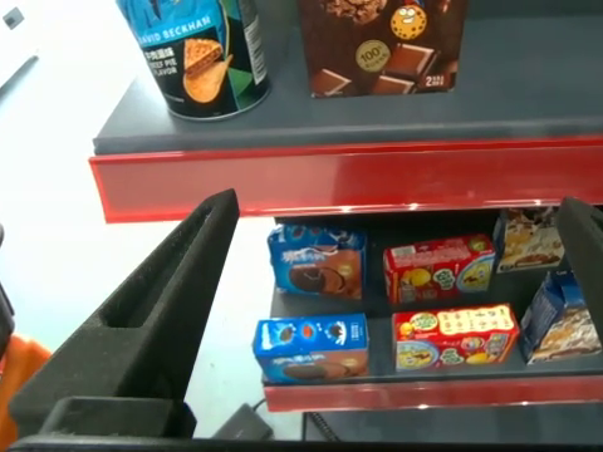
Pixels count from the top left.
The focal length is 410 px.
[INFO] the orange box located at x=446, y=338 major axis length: 153 mm.
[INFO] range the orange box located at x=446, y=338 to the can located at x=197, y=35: 421 mm.
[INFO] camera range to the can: 217 mm.
